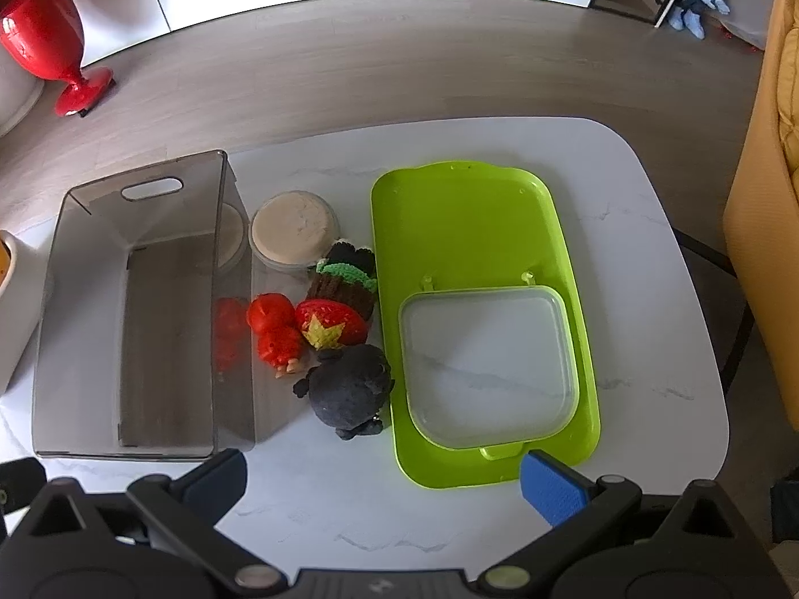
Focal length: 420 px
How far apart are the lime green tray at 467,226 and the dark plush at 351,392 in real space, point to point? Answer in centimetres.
26.9 centimetres
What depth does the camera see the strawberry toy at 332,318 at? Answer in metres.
0.412 metres
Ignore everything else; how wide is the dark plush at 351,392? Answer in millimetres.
81 millimetres
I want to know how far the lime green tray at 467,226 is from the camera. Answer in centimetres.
51.0 centimetres
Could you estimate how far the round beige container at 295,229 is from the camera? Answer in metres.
0.459 metres
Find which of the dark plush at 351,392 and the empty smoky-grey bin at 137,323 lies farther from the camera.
the empty smoky-grey bin
